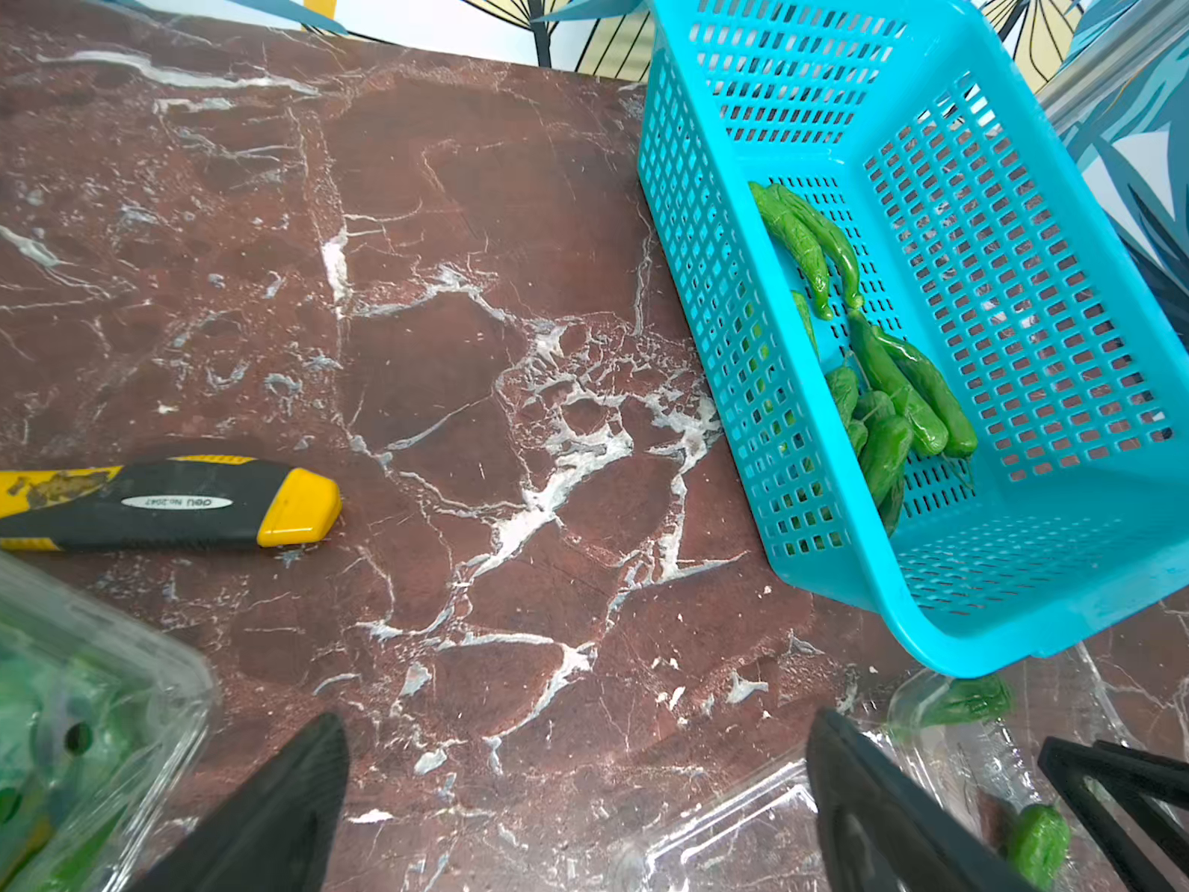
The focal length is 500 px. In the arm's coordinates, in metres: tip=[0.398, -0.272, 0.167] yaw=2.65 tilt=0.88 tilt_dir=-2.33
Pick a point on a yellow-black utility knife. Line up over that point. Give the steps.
Yellow-black utility knife: pixel (195, 499)
Going straight down, the gripper lands at: (473, 689)
Gap right in the picture ≈ -0.118 m
Gap up in the picture ≈ 0.068 m
Picture right, in the arm's axes = (cos(yaw), sin(yaw)) = (cos(2.65), sin(2.65)) = (-0.882, 0.472)
Picture up, in the arm's axes = (-sin(yaw), cos(yaw)) = (-0.472, -0.882)
Move = gap right × picture right + gap up × picture up = -0.118 × (-0.882, 0.472) + 0.068 × (-0.472, -0.882) = (0.072, -0.116) m
New position = tip + move = (0.398, -0.272) + (0.072, -0.116) = (0.470, -0.388) m
Distance to move = √(0.072² + (-0.116)²) = 0.137 m
Lined up to begin with (within 0.02 m)? 0.137 ≥ 0.02, so no
